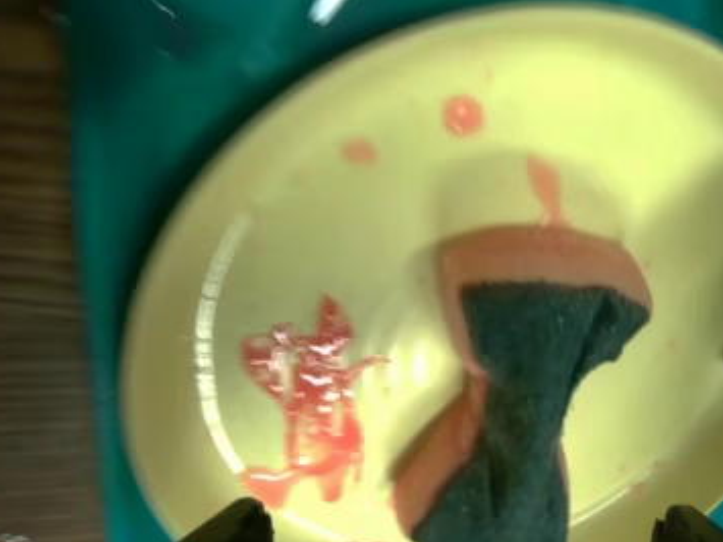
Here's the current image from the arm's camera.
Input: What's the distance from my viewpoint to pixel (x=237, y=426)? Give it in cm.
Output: approximately 18.2cm
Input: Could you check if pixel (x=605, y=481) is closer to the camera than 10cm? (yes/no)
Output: no
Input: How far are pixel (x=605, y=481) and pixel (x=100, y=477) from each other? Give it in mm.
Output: approximately 155mm
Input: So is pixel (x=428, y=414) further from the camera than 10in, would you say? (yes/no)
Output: no
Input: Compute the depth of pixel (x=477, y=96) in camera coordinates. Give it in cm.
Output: approximately 15.0cm
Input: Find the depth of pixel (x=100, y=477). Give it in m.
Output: approximately 0.187m
